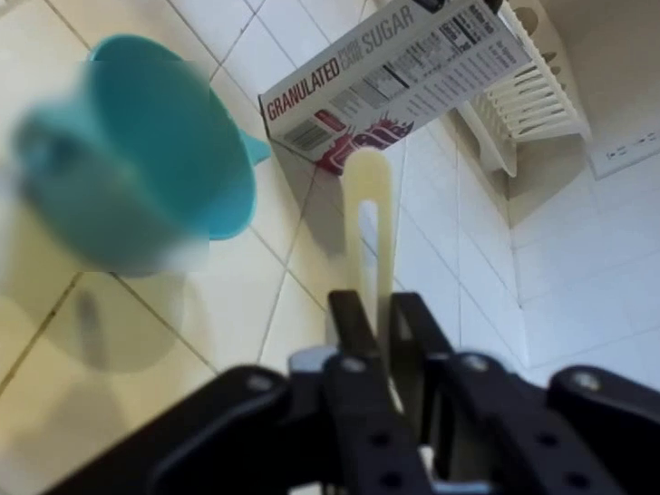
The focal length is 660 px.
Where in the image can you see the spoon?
(368,175)

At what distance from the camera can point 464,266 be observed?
0.739m

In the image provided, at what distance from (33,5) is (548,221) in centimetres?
77.0

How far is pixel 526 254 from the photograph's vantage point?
92.2 cm

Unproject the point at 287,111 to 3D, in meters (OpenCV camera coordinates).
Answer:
(-0.031, -0.097, 0.475)

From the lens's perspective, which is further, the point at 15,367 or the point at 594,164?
the point at 594,164

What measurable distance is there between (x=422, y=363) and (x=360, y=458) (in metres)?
0.050

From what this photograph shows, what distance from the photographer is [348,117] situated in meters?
0.483

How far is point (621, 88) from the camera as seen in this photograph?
1085mm

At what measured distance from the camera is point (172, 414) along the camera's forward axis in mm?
108

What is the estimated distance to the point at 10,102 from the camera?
0.287m

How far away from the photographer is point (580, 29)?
1325 mm

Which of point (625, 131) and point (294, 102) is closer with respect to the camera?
point (294, 102)

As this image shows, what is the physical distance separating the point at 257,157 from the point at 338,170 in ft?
0.721

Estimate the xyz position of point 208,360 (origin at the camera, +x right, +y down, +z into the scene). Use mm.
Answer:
(-61, 57, 327)

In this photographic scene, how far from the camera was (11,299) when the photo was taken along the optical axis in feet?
0.807

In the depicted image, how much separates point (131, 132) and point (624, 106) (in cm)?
91.3

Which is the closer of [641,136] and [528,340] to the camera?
[528,340]
